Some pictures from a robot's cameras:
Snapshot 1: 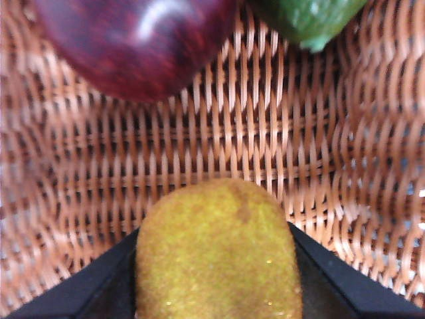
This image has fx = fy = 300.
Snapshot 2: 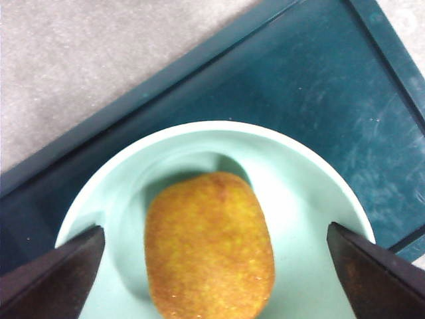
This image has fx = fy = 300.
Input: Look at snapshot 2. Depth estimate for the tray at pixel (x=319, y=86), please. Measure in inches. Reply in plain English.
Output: The z-distance from the camera to the tray at pixel (x=319, y=86) is 6.8 inches.
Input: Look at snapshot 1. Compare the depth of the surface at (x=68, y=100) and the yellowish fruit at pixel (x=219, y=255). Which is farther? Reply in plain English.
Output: Checking the surface at (x=68, y=100) against the yellowish fruit at pixel (x=219, y=255), the farther from the camera turns out to be the surface at (x=68, y=100).
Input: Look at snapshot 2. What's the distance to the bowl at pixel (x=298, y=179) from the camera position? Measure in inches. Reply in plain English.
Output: The bowl at pixel (x=298, y=179) has a depth from the camera of 5.8 inches.
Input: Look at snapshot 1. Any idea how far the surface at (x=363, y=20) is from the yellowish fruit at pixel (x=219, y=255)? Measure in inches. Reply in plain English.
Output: In the real scene, the surface at (x=363, y=20) and the yellowish fruit at pixel (x=219, y=255) are separated by 4.1 inches, point to point.
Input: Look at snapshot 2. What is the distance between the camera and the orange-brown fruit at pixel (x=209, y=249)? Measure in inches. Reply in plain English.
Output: The distance from the camera to the orange-brown fruit at pixel (x=209, y=249) is 4.8 inches.
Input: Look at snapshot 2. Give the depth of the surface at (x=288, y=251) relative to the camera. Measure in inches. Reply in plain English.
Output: The surface at (x=288, y=251) lies at roughly 6.4 inches from the camera.
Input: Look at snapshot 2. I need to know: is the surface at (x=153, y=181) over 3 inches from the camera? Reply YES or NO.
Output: YES
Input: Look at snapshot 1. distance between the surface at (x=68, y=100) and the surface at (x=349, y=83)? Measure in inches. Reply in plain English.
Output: The real-world distance between the surface at (x=68, y=100) and the surface at (x=349, y=83) is approximately 4.9 inches.
